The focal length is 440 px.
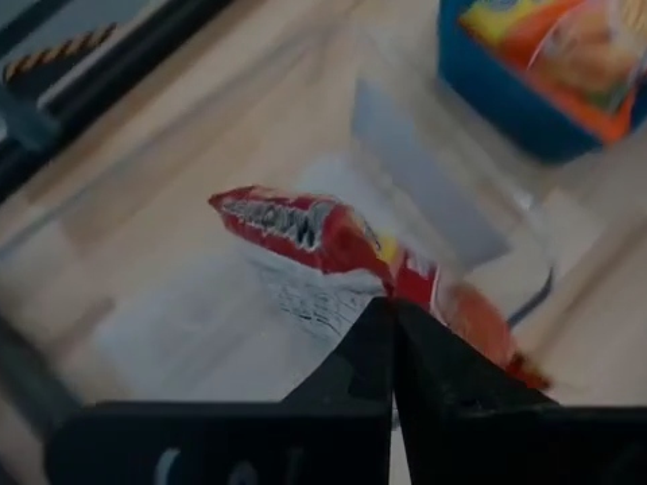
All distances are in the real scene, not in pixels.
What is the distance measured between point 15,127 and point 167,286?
0.130 meters

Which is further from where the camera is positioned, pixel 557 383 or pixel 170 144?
pixel 170 144

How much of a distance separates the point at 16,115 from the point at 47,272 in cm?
9.6

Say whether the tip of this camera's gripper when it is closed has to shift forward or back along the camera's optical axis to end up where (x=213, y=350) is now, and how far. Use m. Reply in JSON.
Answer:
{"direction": "forward", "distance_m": 0.160}

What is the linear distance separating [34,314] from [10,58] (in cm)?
16.3

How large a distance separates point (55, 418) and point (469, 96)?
12.38 inches

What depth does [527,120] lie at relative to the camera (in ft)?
0.823

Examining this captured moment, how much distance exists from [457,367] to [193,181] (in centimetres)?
25.3

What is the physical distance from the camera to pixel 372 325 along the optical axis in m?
0.086

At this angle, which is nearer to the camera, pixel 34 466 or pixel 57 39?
pixel 34 466

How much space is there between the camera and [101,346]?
27.4 centimetres

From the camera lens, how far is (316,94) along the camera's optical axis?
295 millimetres

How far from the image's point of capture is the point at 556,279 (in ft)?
0.859

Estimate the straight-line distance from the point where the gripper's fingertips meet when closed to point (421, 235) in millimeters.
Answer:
172

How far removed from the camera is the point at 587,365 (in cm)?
25.1

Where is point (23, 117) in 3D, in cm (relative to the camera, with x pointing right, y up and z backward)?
(-17.8, 7.5, -27.4)

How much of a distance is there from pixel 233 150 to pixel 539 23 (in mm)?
196

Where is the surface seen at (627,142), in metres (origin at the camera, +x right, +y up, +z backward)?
(0.203, 0.067, -0.274)

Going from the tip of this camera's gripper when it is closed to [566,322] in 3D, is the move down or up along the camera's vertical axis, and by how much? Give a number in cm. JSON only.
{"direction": "down", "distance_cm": 3.0}

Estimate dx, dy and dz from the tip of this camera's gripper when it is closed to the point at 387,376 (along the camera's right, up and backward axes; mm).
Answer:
(-9, 0, 43)

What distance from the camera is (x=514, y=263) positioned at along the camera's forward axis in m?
0.265

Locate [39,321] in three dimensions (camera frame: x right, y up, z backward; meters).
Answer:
(-0.173, -0.049, -0.280)

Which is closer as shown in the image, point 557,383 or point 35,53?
point 557,383

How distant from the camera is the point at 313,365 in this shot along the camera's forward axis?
26.3 cm

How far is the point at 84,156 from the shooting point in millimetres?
296
